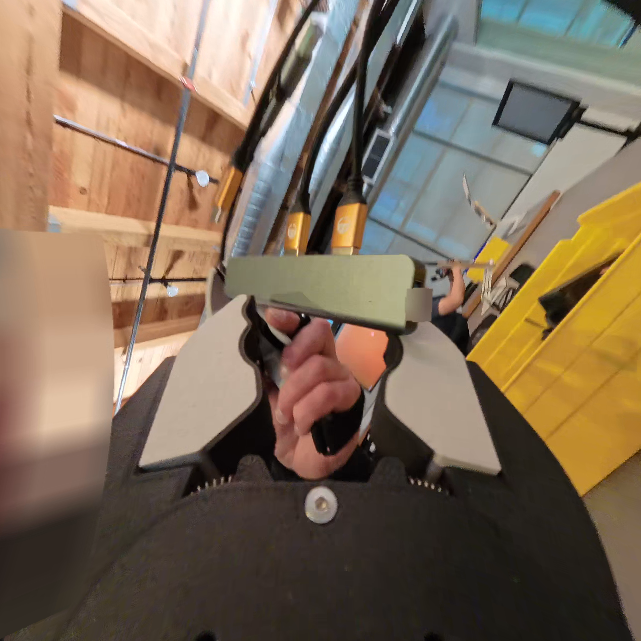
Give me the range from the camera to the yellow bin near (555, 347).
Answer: Approximately 0.215 m.
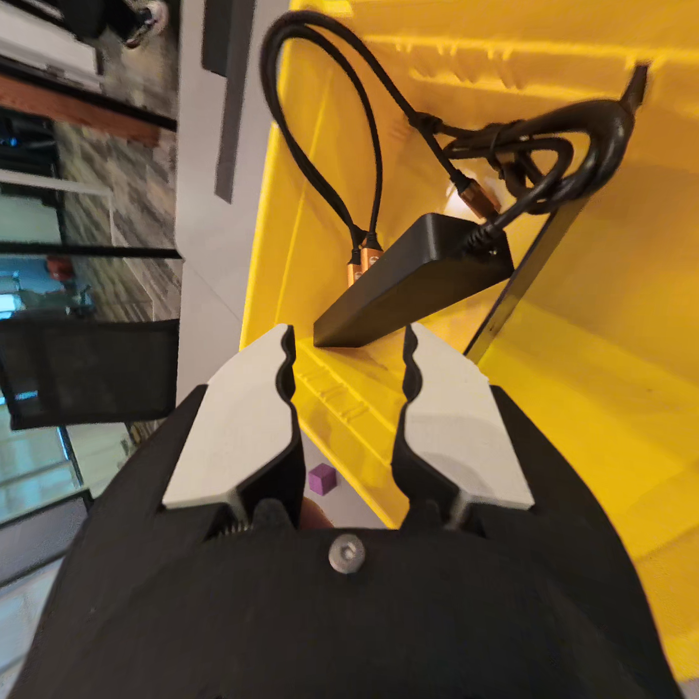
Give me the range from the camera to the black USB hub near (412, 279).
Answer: Approximately 0.127 m.
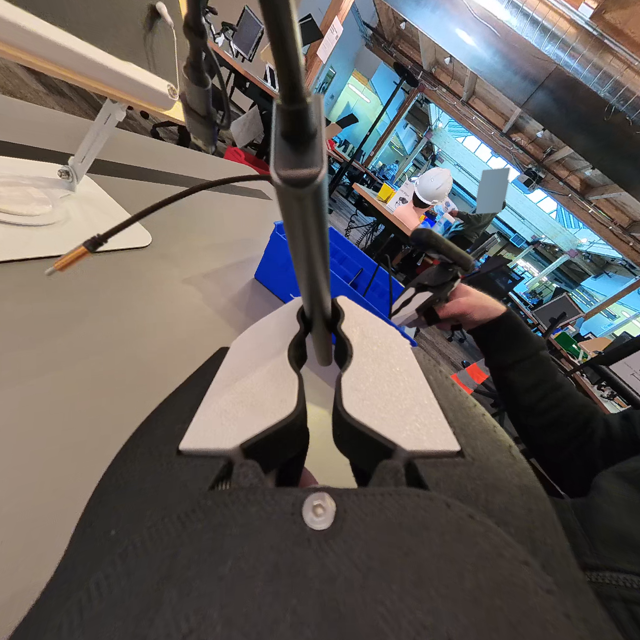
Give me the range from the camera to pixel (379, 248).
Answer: Approximately 1.949 m.
